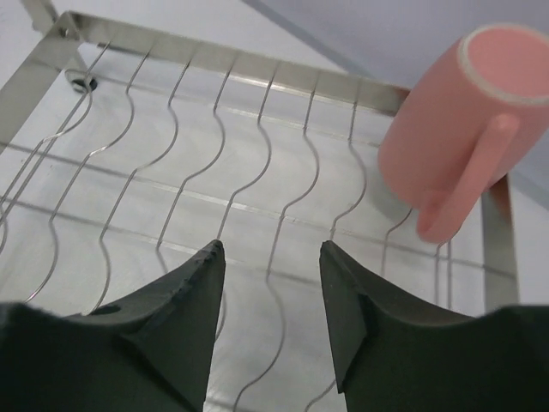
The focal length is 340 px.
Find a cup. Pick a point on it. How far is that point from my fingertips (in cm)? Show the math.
Where the fingertips would meet: pixel (272, 248), depth ≈ 14.9 cm
Cup: pixel (475, 112), depth ≈ 17.5 cm
Ahead = object depth - fingertip depth = 17.5 - 14.9 = 2.6 cm
Right of the fingertips ≈ 10.7 cm
Down from the fingertips ≈ -6.9 cm
Total distance = √(ahead² + right² + down²) = √(2.6² + 10.7² + (-6.9)²) = 13.0 cm
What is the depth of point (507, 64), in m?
0.170
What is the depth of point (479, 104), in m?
0.172
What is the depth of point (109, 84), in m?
0.342
